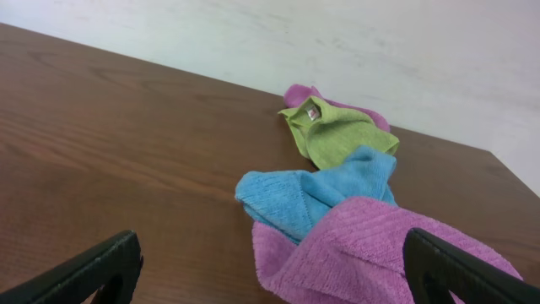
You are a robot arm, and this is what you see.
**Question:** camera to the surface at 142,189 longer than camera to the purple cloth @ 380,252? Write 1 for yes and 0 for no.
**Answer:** 1

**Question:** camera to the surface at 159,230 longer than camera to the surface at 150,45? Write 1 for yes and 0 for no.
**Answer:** 0

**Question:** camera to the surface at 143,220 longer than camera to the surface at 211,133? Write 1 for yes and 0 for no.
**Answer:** 0

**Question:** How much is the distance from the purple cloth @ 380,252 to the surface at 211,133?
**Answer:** Best guess: 293 millimetres.

